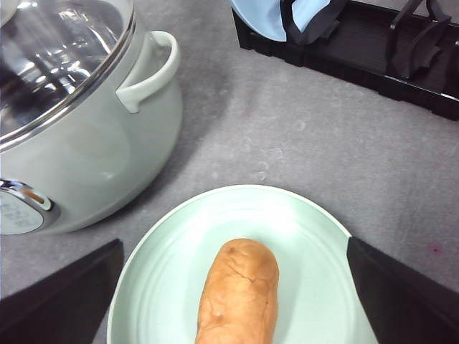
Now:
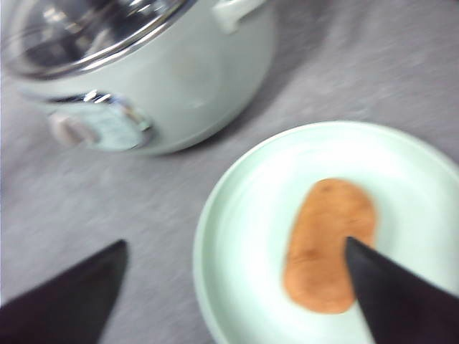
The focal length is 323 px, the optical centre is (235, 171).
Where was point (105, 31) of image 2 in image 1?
[8, 107]
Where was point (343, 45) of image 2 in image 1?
[242, 115]
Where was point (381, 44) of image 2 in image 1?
[273, 113]
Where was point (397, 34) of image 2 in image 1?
[285, 104]
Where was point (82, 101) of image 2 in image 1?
out of view
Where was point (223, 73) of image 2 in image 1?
[128, 148]
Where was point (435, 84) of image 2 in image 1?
[318, 146]
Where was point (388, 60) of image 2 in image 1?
[279, 127]
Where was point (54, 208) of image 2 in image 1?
out of view
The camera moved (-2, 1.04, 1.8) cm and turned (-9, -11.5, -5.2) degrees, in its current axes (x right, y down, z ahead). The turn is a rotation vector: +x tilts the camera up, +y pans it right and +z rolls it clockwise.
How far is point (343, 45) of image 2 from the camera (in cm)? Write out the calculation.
In image 1: (242, 115)
Lens distortion: small
Without the rotation = (242, 115) rotated by (9, 11.5, 5.2) degrees = (318, 62)
Disparity in x = 318 - 343 = -25 px
Pixels from centre = 318 - 235 = 83 px
Depth = (focal length * move right - pixels from centre * move ahead) / disparity = (323 * (-2) - 83 * 1.8) / (-25) = (-646 - 149.4) / (-25) = -795.4 / (-25) = 31.8 cm
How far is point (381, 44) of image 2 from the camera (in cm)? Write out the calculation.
In image 1: (273, 113)
Lens distortion: small
Without the rotation = (273, 113) rotated by (9, 11.5, 5.2) degrees = (353, 62)
Disparity in x = 353 - 381 = -28 px
Pixels from centre = 353 - 235 = 118 px
Depth = (focal length * move right - pixels from centre * move ahead) / disparity = (323 * (-2) - 118 * 1.8) / (-28) = (-646 - 212.4) / (-28) = -858.4 / (-28) = 30.7 cm
